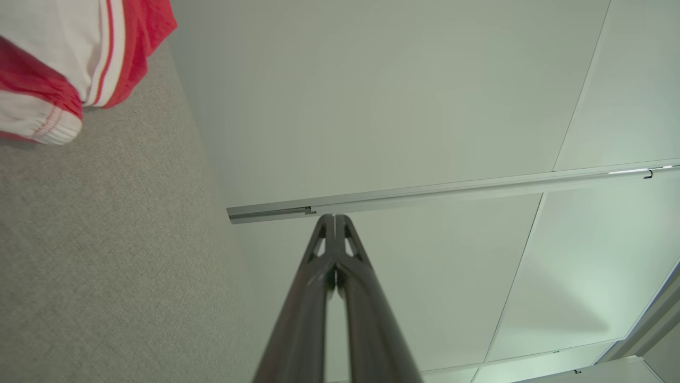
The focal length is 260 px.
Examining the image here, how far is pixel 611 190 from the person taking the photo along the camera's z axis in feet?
2.859

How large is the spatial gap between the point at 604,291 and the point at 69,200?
185.2cm

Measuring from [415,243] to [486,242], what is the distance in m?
0.271

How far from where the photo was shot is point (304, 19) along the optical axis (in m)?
0.532

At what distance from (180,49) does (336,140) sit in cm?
38.8

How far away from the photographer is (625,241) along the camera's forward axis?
1.025 meters

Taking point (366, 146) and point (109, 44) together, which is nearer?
point (109, 44)

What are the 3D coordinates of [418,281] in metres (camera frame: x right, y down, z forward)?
(0.302, 0.298, 0.984)

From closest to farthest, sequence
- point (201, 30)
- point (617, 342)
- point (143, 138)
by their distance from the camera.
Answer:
point (143, 138) < point (201, 30) < point (617, 342)

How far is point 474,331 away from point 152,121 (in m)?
1.422

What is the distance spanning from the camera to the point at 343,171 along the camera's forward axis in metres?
0.720

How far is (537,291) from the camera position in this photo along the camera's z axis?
1.126m

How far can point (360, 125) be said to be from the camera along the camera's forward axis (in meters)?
0.659

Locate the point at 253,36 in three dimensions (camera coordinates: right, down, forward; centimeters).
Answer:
(-17.8, -34.6, 53.8)

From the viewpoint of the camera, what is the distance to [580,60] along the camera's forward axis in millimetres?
624

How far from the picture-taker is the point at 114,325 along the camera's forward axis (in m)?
0.175

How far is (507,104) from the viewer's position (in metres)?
0.668

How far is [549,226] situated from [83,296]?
1.205m

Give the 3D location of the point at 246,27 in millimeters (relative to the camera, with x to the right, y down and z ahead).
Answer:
(-190, -360, 528)

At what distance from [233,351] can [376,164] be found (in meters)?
0.539

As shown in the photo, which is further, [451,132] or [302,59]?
[451,132]

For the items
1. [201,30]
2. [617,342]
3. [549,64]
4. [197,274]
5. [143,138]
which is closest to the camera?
[143,138]

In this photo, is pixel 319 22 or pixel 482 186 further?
pixel 482 186
